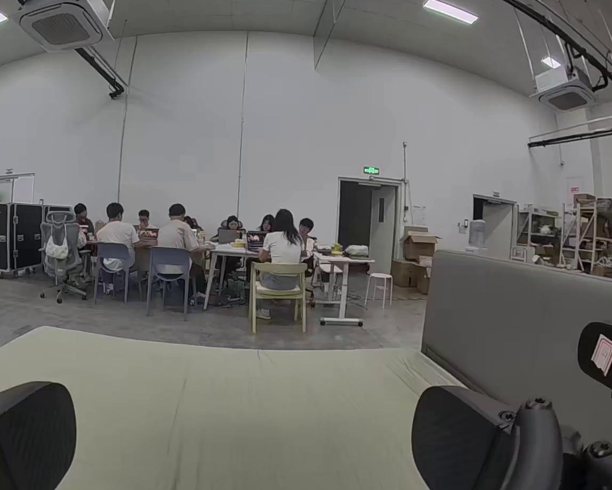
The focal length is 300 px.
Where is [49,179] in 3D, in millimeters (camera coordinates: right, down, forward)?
(-5848, -1560, 5117)

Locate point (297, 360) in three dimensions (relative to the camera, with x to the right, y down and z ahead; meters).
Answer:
(-0.024, 0.515, 1.291)

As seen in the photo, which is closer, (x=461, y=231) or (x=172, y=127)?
(x=172, y=127)

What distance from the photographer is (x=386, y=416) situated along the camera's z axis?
0.877 m

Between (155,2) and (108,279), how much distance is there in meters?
5.572

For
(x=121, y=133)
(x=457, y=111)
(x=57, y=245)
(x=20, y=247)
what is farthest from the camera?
(x=457, y=111)

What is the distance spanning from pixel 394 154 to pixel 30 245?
309.13 inches

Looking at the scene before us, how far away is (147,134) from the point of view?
18.303 ft

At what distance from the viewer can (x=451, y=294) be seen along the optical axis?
127.8 centimetres

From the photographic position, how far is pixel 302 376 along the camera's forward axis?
113.9cm

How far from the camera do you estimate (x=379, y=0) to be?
4.674 meters

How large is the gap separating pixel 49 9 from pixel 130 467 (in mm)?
3917

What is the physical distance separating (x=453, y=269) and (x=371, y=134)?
5.983 meters

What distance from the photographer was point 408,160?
6.833 metres

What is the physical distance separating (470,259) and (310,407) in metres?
0.855

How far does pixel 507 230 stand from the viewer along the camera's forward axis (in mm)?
7993

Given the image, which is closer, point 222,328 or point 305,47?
point 222,328

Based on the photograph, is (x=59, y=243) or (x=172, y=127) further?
(x=172, y=127)

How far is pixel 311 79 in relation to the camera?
623.2cm

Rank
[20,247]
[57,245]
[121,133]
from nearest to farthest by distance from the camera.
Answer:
[57,245]
[20,247]
[121,133]

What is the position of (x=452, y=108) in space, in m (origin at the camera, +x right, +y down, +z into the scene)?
(4.013, -3.513, 7.019)

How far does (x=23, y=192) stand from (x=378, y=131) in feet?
28.510

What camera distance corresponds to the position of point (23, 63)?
180.13 inches
